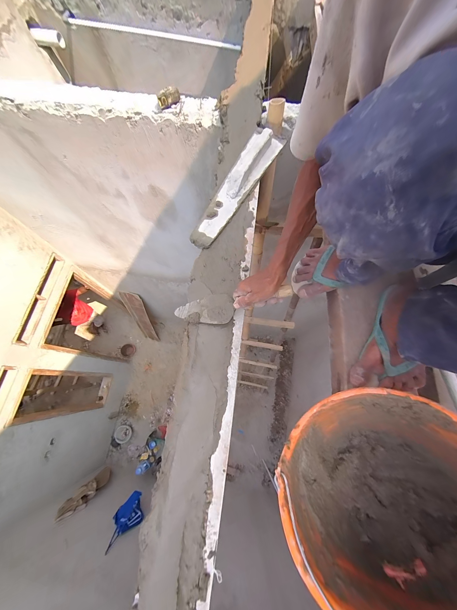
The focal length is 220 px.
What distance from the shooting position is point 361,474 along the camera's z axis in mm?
341

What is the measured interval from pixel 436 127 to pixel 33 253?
2386 mm

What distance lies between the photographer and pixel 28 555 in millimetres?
1569

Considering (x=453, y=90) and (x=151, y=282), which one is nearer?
(x=453, y=90)

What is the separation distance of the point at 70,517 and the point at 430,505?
9.102 ft

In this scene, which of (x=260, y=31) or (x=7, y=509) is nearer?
(x=260, y=31)

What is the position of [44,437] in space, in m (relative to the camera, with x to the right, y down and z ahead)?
(-1.707, 1.231, 2.021)

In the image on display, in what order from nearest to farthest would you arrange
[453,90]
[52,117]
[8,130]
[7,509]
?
[453,90] → [52,117] → [8,130] → [7,509]

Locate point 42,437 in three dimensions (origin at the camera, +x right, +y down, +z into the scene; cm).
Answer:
(-171.2, 122.2, 200.2)

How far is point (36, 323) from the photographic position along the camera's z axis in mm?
1922

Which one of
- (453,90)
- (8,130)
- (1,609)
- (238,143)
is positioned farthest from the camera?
(1,609)

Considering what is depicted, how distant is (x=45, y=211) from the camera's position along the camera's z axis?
5.028 feet

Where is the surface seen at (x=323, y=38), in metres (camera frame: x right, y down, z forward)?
(0.085, -0.237, 0.194)

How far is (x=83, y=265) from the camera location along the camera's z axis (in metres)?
2.16

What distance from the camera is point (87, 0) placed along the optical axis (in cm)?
146.5

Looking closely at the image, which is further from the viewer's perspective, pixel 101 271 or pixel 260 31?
pixel 101 271

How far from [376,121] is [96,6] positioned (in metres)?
2.56

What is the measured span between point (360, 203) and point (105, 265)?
2.42m

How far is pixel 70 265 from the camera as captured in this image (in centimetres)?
215.4

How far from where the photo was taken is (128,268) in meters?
2.11

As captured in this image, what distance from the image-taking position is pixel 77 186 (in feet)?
4.16

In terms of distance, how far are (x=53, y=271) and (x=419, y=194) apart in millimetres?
2543

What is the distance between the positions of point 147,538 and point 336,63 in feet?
2.41
